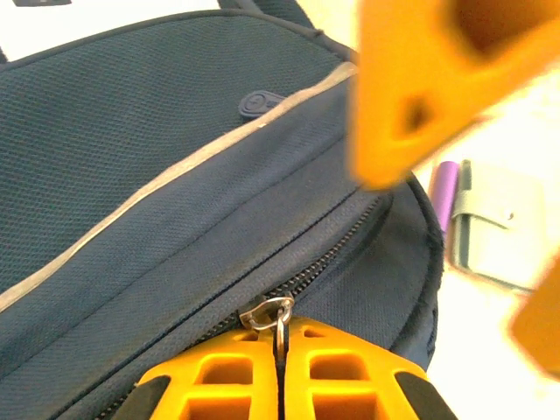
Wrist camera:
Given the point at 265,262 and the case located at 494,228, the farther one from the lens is the case located at 494,228.
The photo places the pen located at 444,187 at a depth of 0.282 meters.
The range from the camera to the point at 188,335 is 0.072 meters.
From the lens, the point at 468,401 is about 0.229 meters away.
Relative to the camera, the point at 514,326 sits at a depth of 0.074 meters.
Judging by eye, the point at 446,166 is 0.295 meters from the camera.
